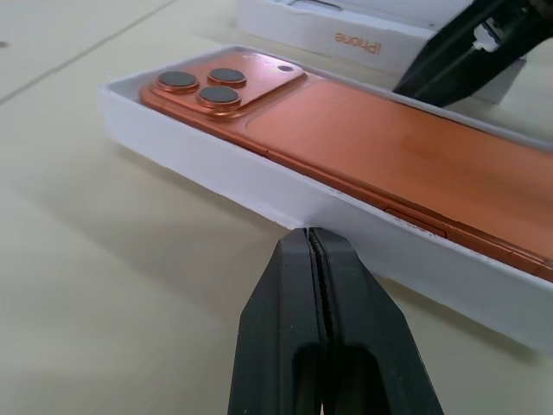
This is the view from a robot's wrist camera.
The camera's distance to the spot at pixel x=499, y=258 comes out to 84 mm.
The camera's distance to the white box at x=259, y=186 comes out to 101 mm.
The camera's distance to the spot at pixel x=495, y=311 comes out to 84 mm.
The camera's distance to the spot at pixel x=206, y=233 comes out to 125 mm.
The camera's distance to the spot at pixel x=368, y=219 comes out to 86 mm.
